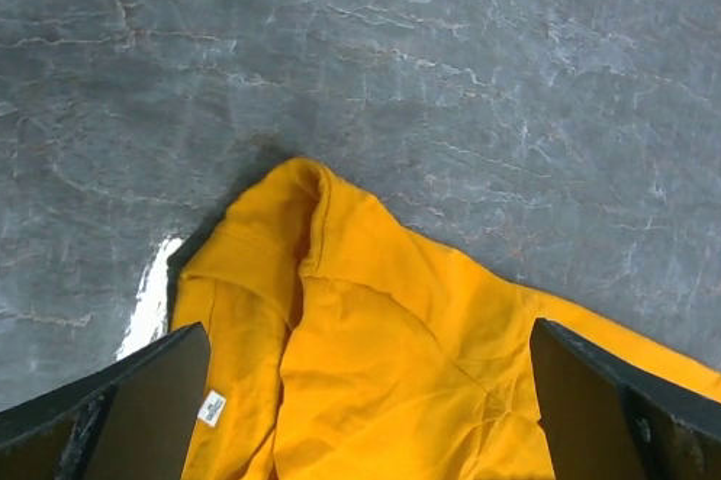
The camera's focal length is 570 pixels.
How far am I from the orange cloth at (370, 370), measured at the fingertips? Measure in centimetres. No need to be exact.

Roughly 18 cm.

